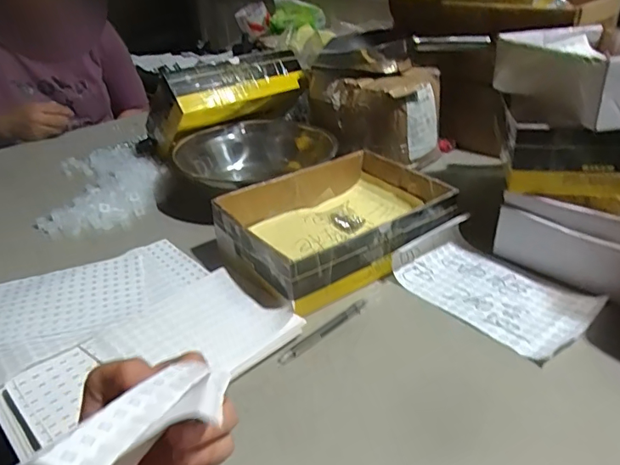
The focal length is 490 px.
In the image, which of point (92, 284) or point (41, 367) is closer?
point (41, 367)

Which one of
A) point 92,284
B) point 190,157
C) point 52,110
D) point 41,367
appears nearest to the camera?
point 41,367

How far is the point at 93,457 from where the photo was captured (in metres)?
0.189

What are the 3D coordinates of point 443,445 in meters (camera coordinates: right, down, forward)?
(0.109, 0.174, 0.401)

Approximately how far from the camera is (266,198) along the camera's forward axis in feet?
2.062

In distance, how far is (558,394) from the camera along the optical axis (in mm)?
425

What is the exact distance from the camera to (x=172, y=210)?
0.732 metres

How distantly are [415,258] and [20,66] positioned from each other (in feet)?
6.027

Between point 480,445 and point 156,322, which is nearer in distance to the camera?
point 480,445

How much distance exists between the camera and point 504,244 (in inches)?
22.86

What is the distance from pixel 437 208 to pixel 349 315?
17.3 cm

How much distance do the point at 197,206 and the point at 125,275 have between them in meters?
0.165

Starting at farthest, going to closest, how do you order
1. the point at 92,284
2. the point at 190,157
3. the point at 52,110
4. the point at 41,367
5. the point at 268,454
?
the point at 52,110, the point at 190,157, the point at 92,284, the point at 41,367, the point at 268,454

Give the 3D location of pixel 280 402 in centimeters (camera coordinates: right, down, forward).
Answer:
(-2.6, 14.9, 42.9)

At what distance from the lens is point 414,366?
0.461 metres

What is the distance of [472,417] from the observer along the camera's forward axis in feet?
1.367

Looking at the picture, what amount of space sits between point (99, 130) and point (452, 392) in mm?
922

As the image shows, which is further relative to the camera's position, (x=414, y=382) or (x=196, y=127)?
(x=196, y=127)

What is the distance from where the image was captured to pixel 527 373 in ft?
1.458

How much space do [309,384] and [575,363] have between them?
24.2 centimetres

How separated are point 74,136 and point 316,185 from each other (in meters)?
0.638

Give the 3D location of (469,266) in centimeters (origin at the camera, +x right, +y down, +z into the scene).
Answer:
(18.8, 4.1, 58.1)

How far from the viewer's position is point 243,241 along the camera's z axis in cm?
53.9
